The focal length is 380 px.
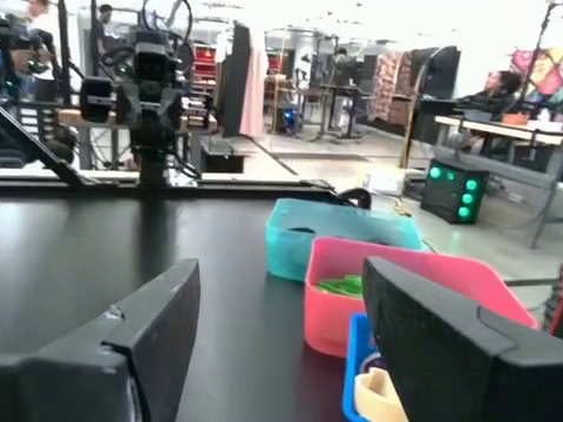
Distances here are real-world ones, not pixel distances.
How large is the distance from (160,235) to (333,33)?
375.1 cm

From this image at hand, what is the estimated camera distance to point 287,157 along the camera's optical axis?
3.381 meters

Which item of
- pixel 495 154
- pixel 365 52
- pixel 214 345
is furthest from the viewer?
pixel 365 52

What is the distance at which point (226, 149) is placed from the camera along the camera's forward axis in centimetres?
184.4

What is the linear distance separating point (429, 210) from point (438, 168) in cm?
34.6

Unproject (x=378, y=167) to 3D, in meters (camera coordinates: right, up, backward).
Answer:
(0.815, 0.376, -3.366)

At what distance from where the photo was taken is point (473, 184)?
2.831m

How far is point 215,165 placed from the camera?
1.724 m

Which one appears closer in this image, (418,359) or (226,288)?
(418,359)

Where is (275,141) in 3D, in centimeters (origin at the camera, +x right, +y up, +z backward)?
(-7.5, 70.3, -387.1)

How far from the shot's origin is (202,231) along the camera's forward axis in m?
0.555

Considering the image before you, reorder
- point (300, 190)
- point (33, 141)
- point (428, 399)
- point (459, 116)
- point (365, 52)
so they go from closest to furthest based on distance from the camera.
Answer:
point (428, 399)
point (33, 141)
point (300, 190)
point (459, 116)
point (365, 52)

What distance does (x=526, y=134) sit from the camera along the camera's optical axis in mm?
2093

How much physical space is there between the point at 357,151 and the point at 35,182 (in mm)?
3358

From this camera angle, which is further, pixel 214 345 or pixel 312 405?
pixel 214 345

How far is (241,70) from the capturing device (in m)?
2.399

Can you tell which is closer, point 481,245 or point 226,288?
point 226,288

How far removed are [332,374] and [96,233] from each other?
36.3cm

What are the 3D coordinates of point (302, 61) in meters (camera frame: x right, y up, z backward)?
(0.201, 1.536, -3.960)

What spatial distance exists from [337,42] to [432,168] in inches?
62.62

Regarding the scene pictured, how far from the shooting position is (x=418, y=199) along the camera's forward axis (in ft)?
10.512

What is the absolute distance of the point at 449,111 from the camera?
2.527 m

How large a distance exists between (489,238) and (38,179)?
288.0cm
